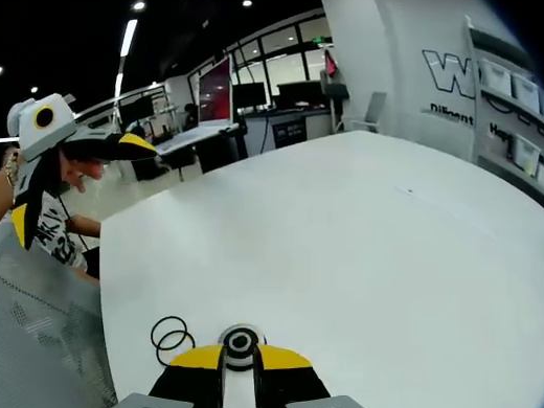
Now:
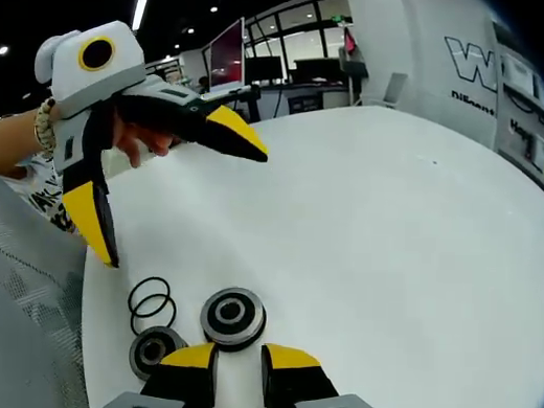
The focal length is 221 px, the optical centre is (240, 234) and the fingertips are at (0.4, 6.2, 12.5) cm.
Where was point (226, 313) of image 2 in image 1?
[237, 343]
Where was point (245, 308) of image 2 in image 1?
[251, 339]
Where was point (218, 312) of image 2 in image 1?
[231, 342]
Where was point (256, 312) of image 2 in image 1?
[259, 341]
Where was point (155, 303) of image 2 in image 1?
[175, 338]
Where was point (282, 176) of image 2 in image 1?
[270, 210]
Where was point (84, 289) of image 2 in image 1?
[105, 326]
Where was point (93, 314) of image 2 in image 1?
[120, 348]
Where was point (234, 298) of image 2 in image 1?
[243, 332]
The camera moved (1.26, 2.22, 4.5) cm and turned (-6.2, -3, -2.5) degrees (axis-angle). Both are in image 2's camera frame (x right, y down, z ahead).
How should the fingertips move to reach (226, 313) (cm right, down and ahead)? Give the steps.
In image 1: (237, 343)
Lens distortion: small
Without the rotation = (237, 343) rotated by (6.2, 3, 2.5) degrees = (244, 315)
Parallax in x = 244 - 226 = 18 px
Pixels from centre = 244 - 240 = 4 px
Depth = (focal length * move right - pixels from centre * move ahead) / parallax = (221 * 1.26 - 4 * 4.5) / 18 = (278.46 - 18) / 18 = 260.46 / 18 = 14.5 cm
Right of the camera: about -0.9 cm
Down from the camera: about 5.4 cm
Offset = (right, down, depth) - fingertips = (-0.9, 5.4, 14.5) - (0.4, 6.2, 12.5) = (-1.3, -0.8, 2.0) cm
Would the fingertips close on that exact spot? no
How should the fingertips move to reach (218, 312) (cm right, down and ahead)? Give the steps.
In image 1: (231, 342)
Lens distortion: small
Without the rotation = (231, 342) rotated by (6.2, 3, 2.5) degrees = (239, 313)
Parallax in x = 239 - 218 = 21 px
Pixels from centre = 239 - 240 = -1 px
Depth = (focal length * move right - pixels from centre * move ahead) / parallax = (221 * 1.26 - (-1) * 4.5) / 21 = (278.46 - (-4.5)) / 21 = 282.96 / 21 = 13.5 cm
Right of the camera: about -1.4 cm
Down from the camera: about 4.9 cm
Offset = (right, down, depth) - fingertips = (-1.4, 4.9, 13.5) - (0.4, 6.2, 12.5) = (-1.8, -1.3, 1.0) cm
Would the fingertips close on that exact spot? maybe
